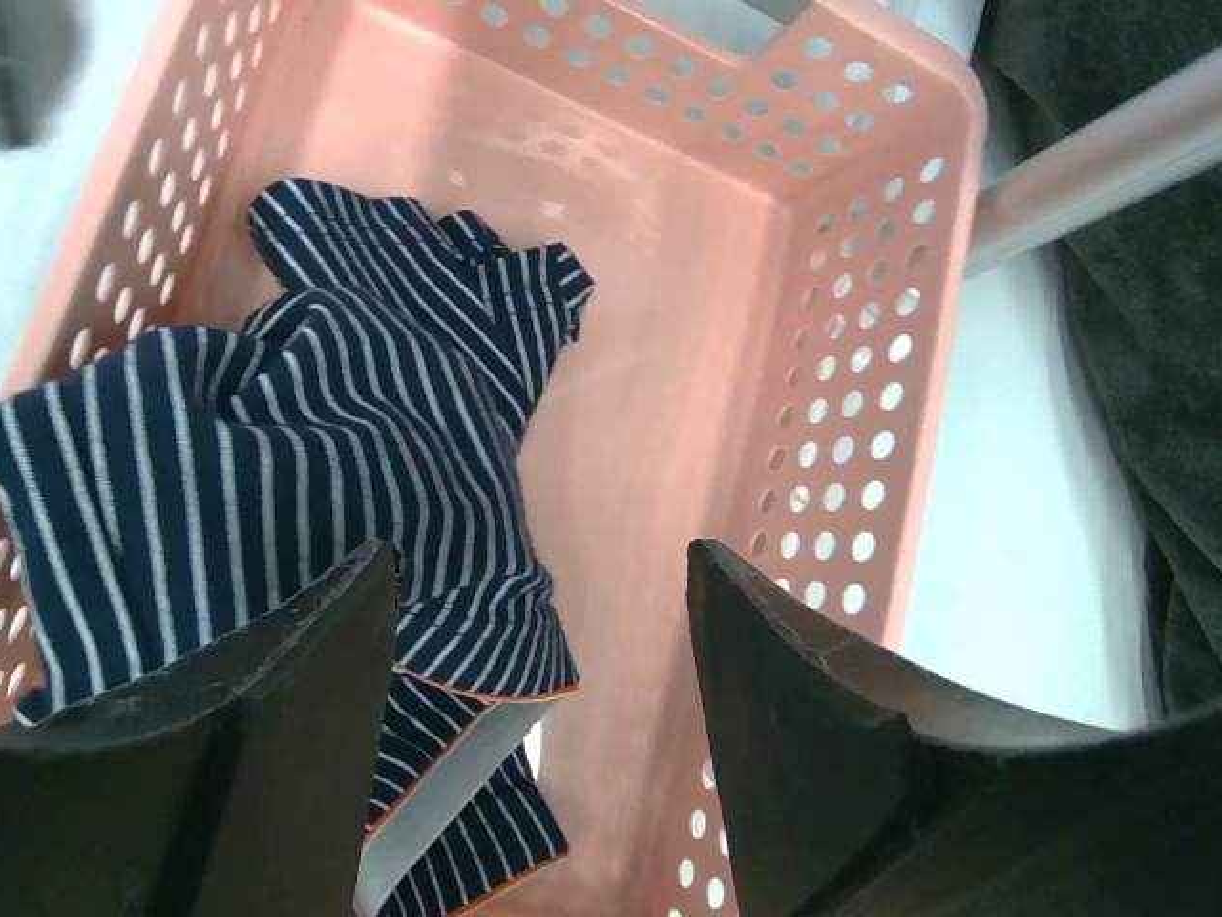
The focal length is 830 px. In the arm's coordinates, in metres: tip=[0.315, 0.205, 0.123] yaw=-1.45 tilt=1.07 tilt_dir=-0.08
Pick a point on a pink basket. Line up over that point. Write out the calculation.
Pink basket: at (753, 182)
Spot straight below the gripper: (488, 560)
Gap right in the image ≈ 0.119 m
Gap up in the image ≈ 0.143 m
Image right, in the arm's axes = (cos(yaw), sin(yaw)) = (cos(-1.45), sin(-1.45)) = (0.121, -0.993)
Image up, in the arm's axes = (-sin(yaw), cos(yaw)) = (0.993, 0.121)
Move = gap right * image right + gap up * image up = 0.119 * (0.121, -0.993) + 0.143 * (0.993, 0.121) = (0.156, -0.101) m
Goal = tip + move = (0.315, 0.205) + (0.156, -0.101) = (0.471, 0.104) m
Length of the move = sqrt(0.156^2 + (-0.101)^2) = 0.186 m
Lined up already (within 0.02 m)? 0.186 >= 0.02, so no
